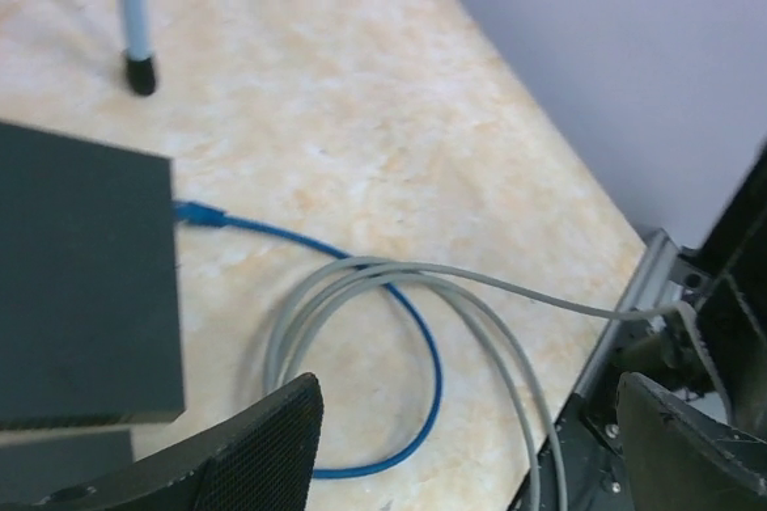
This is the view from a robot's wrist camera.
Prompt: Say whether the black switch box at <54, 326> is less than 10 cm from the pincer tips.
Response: No.

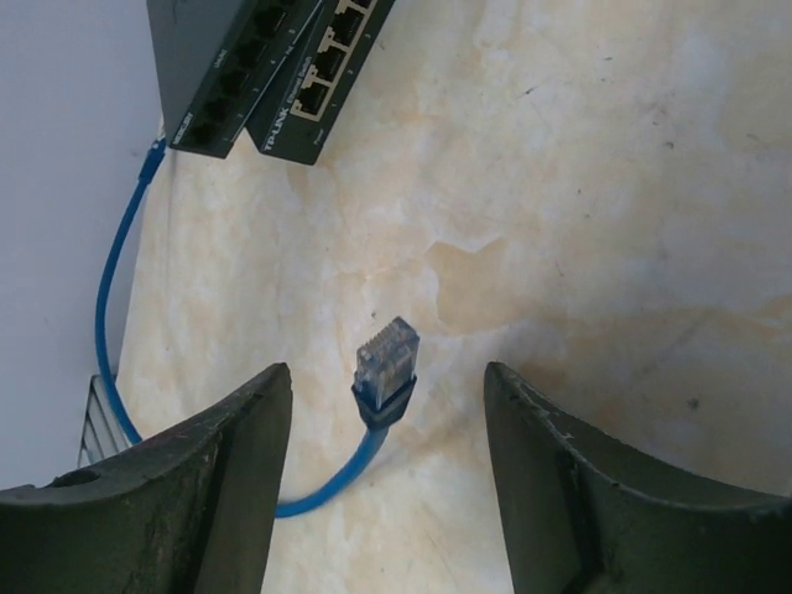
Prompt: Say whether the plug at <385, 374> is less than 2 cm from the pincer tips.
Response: No.

